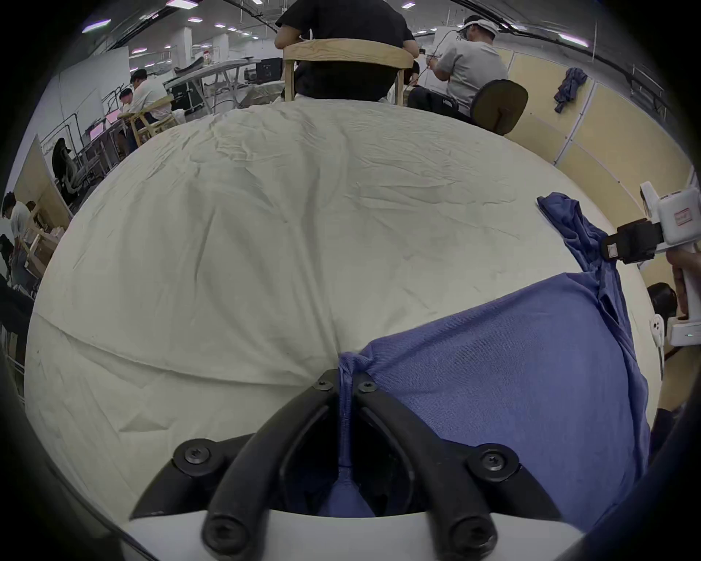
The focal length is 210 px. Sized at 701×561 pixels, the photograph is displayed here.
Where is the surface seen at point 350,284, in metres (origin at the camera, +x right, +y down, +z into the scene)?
(0.000, 0.002, 0.122)

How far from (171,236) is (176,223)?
0.053 feet

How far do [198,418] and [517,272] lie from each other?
24.6cm

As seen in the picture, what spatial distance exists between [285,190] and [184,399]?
17.3cm

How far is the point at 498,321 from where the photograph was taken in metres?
0.145

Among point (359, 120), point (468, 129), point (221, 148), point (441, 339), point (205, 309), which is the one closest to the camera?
point (205, 309)

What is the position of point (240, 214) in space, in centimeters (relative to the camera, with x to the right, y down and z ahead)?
(-9.0, -5.4, 14.7)

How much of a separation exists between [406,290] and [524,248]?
0.154 m

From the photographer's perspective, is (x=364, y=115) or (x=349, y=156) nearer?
(x=349, y=156)

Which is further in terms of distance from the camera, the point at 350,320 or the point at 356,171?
the point at 356,171

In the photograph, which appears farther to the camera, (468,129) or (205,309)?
(468,129)

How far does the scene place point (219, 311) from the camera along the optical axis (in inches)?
4.12

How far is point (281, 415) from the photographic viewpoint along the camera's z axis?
0.271ft

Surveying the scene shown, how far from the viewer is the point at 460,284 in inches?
5.09

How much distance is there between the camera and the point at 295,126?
10.79 inches

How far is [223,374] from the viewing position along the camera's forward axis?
87 mm

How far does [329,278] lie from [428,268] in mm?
67

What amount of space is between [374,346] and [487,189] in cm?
25.4

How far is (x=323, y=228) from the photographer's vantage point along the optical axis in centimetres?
14.4

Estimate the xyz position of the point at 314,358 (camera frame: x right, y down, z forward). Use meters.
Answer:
(-0.018, 0.038, 0.098)

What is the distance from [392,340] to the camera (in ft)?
0.377

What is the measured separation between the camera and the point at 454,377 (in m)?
0.126

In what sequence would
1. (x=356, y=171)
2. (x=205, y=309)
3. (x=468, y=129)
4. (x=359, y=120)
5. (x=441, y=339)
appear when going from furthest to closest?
(x=468, y=129) → (x=359, y=120) → (x=356, y=171) → (x=441, y=339) → (x=205, y=309)
